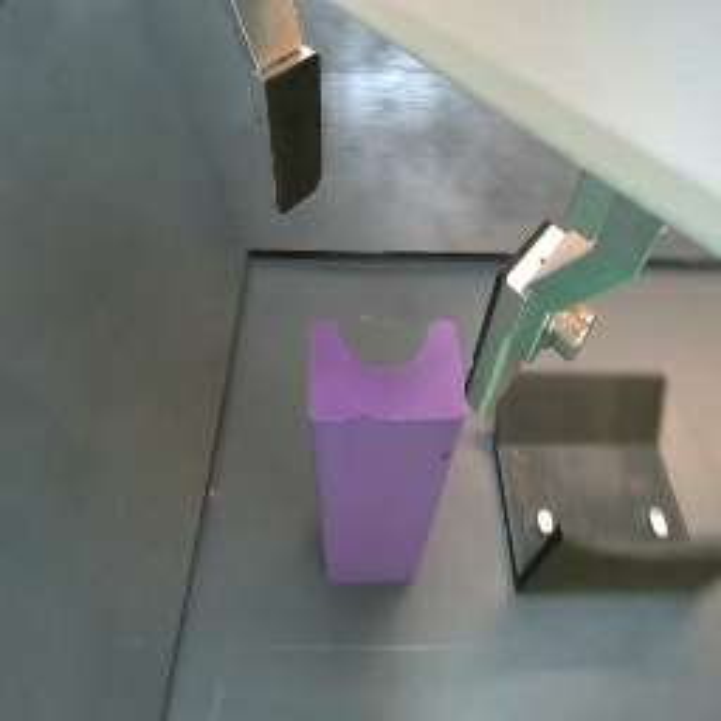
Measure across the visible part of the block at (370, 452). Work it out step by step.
Real size ≈ 5.4 cm
Opposite edges: (316, 452), (452, 452)
Size in the image = 452 − 316 = 136 px
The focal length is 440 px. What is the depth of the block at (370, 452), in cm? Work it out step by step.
Depth = focal length × real size ÷ size in the image = 440 × 5.4 ÷ 136 = 17.5 cm
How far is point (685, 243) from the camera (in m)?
0.40
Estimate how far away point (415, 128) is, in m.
0.39
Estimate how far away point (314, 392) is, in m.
0.17
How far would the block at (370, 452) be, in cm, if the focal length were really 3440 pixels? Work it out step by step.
Depth = focal length × real size ÷ size in the image = 3440 × 5.4 ÷ 136 = 136.6 cm
